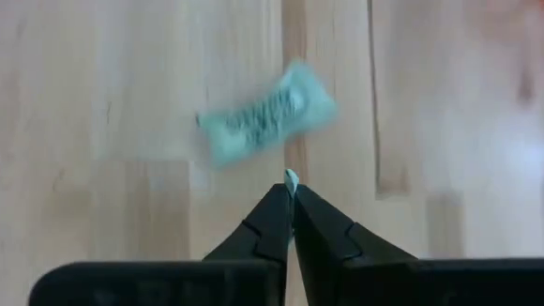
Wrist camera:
**For pixel (430, 143) and pixel (23, 205), how much farther from the camera is the first, in centimeters?**
2.1

**How much distance separates the camera from pixel (497, 8), in centimeters?**
15.9

**In the actual world, pixel (194, 99) is how far from pixel (24, 279), in centimeters?**
10.5

**Pixel (219, 207) — depth, in centimeters?**
13.8

**How far into the scene is pixel (194, 99), counting from the camera, in centimeters?**
14.0

**What is the Euclidean distance between pixel (23, 205) and pixel (219, 207), in centimeters?**
8.4

**In this picture, how far from the camera is pixel (45, 51), in centimeters?**
13.4

